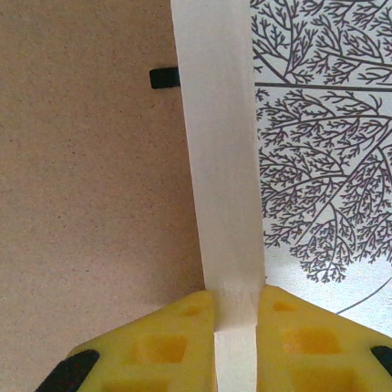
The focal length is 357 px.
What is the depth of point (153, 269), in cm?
10.4
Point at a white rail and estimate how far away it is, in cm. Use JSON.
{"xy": [216, 137], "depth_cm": 8.5}
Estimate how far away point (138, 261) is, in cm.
10.3
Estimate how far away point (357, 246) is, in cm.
10.4
